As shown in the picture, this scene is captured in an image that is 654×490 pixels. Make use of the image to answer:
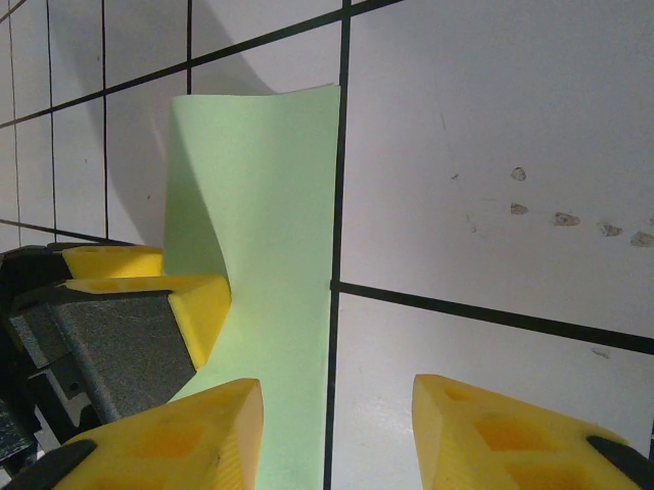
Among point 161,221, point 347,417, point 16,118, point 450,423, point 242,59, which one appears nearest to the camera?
point 450,423

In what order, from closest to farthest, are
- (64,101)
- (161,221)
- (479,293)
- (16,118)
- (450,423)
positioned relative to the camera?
1. (450,423)
2. (479,293)
3. (161,221)
4. (64,101)
5. (16,118)

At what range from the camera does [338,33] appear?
0.15 meters

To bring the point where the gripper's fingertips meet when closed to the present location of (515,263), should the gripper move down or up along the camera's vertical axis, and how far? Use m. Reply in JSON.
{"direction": "up", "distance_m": 0.030}

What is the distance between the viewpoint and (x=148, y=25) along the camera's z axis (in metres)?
0.23

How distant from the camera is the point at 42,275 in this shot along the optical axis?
0.18 m

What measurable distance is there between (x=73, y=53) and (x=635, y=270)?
14.27 inches

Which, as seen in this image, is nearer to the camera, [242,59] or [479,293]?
[479,293]

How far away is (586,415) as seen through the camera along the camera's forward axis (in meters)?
0.10

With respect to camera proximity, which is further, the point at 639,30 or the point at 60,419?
the point at 60,419

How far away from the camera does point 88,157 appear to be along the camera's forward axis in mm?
289

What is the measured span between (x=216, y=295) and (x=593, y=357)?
0.14 meters

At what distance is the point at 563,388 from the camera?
108 millimetres

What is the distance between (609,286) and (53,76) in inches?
15.53

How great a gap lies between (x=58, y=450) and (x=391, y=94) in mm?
128

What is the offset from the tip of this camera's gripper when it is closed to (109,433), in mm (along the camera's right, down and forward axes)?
(-38, -3, -26)

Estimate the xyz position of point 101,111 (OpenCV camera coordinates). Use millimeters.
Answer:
(-153, -94, 272)

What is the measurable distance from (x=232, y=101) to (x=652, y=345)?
0.582ft

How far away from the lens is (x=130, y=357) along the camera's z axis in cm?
14.1

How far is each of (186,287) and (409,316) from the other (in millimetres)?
88

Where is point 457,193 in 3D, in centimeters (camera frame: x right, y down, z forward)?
(4.0, -1.7, 12.3)

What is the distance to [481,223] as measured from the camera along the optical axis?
0.392 feet

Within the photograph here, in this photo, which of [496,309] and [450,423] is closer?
[450,423]

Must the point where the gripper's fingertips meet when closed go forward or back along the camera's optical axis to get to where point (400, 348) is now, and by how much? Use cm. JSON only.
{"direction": "forward", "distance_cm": 4.6}

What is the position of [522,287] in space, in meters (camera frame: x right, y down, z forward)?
(0.055, 0.011, 0.113)

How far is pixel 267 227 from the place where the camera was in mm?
177

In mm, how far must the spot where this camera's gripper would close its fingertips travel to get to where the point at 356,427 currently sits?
69
